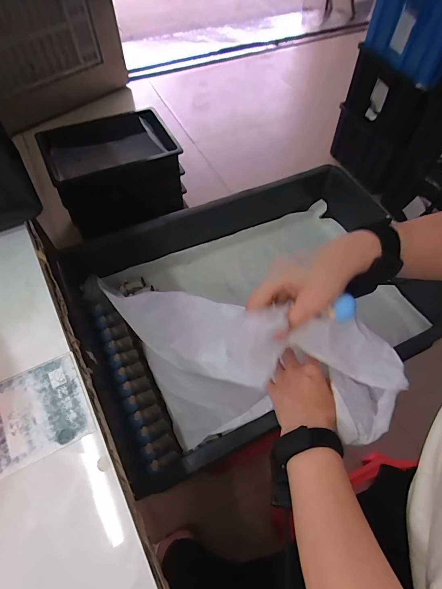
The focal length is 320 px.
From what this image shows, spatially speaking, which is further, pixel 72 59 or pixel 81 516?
pixel 72 59

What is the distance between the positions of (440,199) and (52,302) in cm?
141.3

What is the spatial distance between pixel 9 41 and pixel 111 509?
6.831ft

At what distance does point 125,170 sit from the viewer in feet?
4.036

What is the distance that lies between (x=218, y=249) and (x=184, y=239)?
0.080m

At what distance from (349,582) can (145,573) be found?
14.3cm

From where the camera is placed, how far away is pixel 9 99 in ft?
5.751

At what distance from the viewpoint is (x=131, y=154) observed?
49.65 inches

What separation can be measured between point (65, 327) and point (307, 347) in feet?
0.816

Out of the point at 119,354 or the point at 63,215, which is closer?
the point at 119,354

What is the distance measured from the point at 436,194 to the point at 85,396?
1442 mm

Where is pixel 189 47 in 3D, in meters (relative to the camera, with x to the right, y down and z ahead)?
(-0.211, -1.679, 2.413)

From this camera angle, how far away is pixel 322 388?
1.134 ft

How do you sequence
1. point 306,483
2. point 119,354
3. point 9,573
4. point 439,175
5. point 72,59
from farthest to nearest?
1. point 72,59
2. point 439,175
3. point 119,354
4. point 306,483
5. point 9,573

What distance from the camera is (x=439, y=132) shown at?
3.779 feet

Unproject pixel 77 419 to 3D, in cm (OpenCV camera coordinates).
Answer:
(-12.0, 10.8, 26.4)

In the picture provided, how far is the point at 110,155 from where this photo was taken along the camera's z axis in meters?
1.278

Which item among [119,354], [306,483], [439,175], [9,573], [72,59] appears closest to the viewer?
[9,573]

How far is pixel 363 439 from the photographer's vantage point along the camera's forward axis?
1.068 ft

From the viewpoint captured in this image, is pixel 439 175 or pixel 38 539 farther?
pixel 439 175

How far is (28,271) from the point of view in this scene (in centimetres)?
35.0

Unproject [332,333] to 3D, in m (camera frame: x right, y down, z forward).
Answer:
(0.119, 0.044, 0.333)

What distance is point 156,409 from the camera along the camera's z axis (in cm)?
49.7
